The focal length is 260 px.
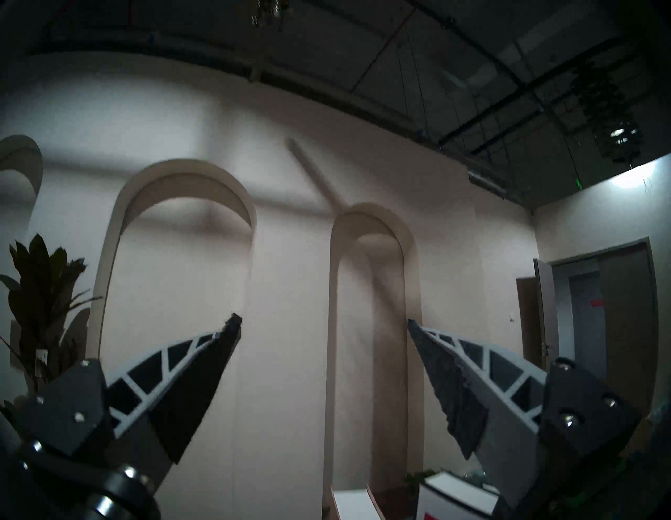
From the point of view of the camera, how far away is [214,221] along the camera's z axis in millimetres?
1615

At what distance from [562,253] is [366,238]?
10.006 ft

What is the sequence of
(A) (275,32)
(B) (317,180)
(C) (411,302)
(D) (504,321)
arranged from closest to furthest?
(B) (317,180) → (C) (411,302) → (A) (275,32) → (D) (504,321)

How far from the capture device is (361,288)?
6.446ft

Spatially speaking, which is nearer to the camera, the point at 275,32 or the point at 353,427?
the point at 353,427

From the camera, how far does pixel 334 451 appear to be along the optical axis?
158.3cm

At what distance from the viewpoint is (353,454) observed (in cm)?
162.8

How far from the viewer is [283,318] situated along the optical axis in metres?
1.473

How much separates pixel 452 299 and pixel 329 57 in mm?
2686

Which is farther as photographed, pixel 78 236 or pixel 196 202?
pixel 196 202

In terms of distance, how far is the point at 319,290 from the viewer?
1611 millimetres

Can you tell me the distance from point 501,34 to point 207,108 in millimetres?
2613

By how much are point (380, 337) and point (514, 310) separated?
2031 mm

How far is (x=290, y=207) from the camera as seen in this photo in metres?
1.656

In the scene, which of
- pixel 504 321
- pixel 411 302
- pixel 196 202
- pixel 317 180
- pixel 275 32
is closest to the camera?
pixel 196 202

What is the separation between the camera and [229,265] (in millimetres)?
1593

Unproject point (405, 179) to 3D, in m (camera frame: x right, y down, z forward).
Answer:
(0.670, -0.688, 2.191)

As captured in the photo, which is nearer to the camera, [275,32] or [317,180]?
[317,180]

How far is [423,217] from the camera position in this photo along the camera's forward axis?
217.7 cm

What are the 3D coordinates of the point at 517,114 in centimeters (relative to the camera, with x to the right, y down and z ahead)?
(244.6, -186.1, 284.8)

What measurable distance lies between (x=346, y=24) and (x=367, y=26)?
19.8 centimetres

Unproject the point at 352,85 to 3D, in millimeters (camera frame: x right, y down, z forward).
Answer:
(268, -1999, 2784)

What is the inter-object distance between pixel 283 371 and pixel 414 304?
3.759ft
